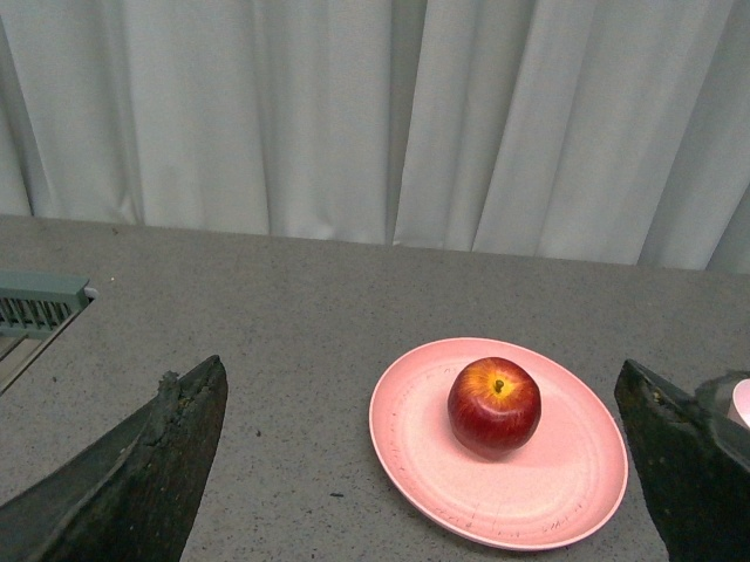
Aligning the claw with the plate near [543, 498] in the end effector's frame takes thirteen centimetres right and twenty-eight centimetres down.
The side of the gripper that the apple is on is the right.
To be level with the plate, the gripper must still advance seventeen centimetres.
Aligning the fingers with the apple, as seen in the wrist camera, takes a vertical move of twenty centimetres down.
The axial distance from the jaws to the apple is twenty-one centimetres.
